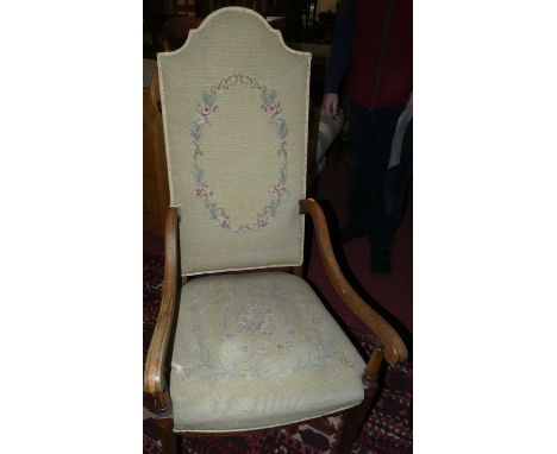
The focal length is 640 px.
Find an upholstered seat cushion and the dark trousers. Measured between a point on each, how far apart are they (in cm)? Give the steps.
Upholstered seat cushion: pixel (258, 355), depth ≈ 179.3 cm
Dark trousers: pixel (376, 174), depth ≈ 307.9 cm
Gap across the image ≈ 81.0 cm
Depth gap = 307.9 - 179.3 = 128.6 cm
Total distance = √(gap across the image² + depth gap²) = √(81.0² + 128.6²) = 152.0 cm
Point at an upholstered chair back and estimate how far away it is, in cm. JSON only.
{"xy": [237, 143], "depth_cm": 198.5}
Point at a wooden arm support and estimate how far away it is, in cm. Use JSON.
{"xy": [164, 311], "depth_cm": 173.0}
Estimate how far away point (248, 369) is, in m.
1.758
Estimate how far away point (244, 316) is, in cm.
191.7
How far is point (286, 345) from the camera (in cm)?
182.4
